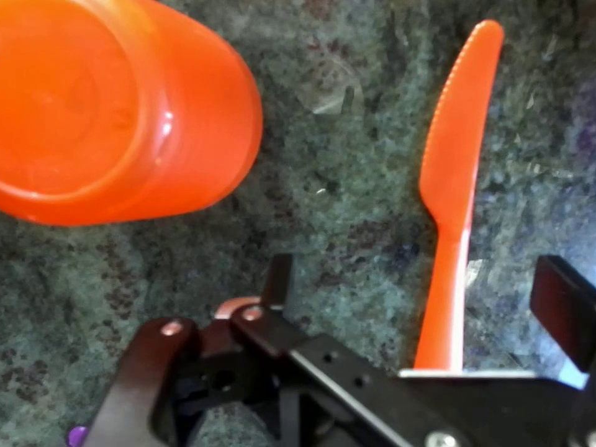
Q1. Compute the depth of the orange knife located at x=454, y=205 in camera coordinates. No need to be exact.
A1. Somewhere near 0.18 metres.

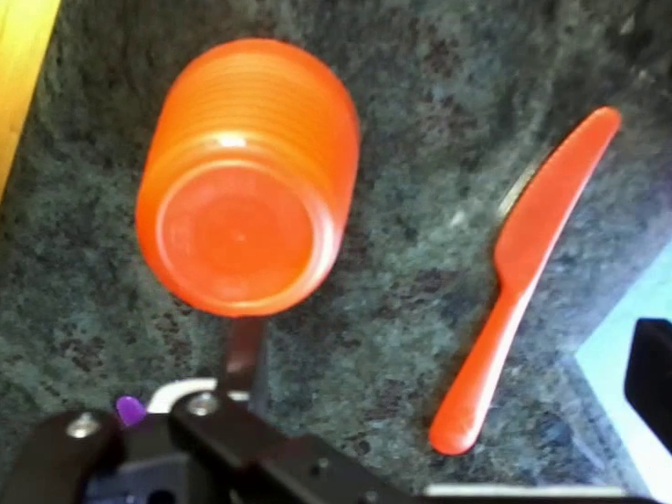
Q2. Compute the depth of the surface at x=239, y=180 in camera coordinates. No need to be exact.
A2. Somewhere near 0.18 metres.

